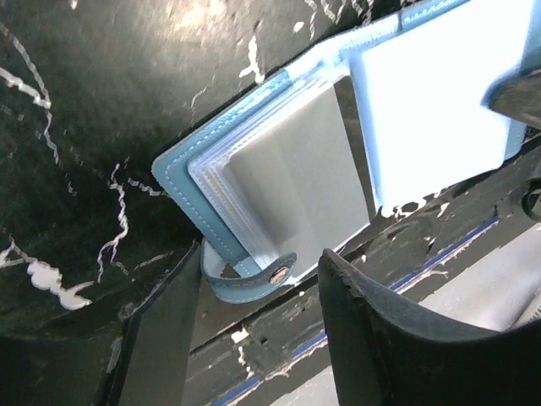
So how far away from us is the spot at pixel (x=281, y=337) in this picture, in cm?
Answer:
That's 23.9 cm.
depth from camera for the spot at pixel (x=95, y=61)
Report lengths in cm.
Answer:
Close to 9.6 cm.
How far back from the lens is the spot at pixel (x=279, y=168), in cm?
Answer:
Close to 13.6 cm.
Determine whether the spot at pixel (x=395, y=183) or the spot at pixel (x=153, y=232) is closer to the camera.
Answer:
The spot at pixel (x=153, y=232), by the look of it.
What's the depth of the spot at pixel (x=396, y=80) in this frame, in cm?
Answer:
The camera is 13.8 cm from the spot at pixel (x=396, y=80).
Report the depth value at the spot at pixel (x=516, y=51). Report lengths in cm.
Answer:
Approximately 14.2 cm.
